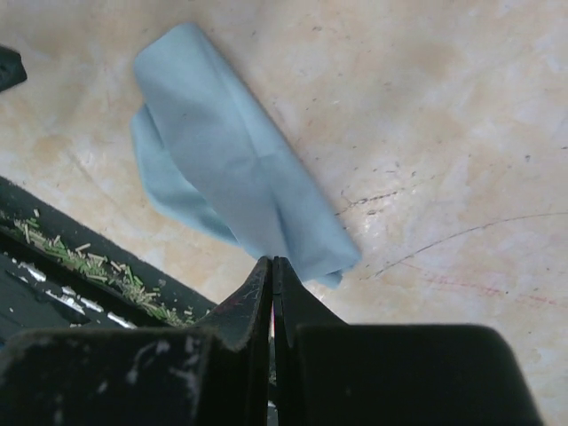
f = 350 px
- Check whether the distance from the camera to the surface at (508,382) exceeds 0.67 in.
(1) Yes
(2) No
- 1
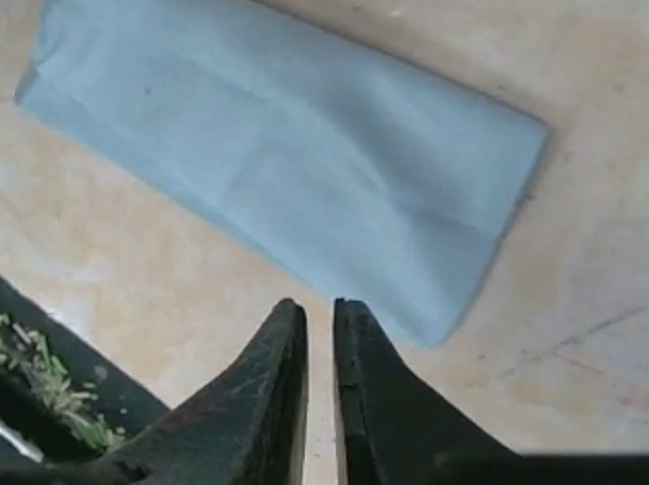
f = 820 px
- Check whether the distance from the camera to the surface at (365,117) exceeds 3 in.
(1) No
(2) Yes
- 2
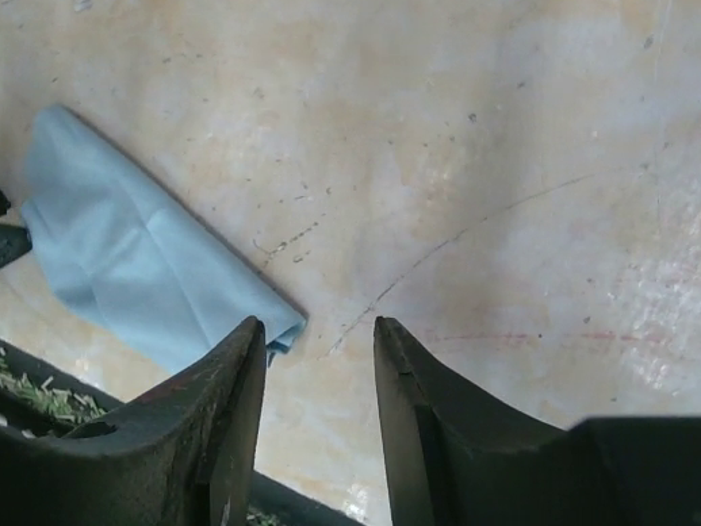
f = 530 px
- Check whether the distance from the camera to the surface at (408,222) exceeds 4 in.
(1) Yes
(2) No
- 1
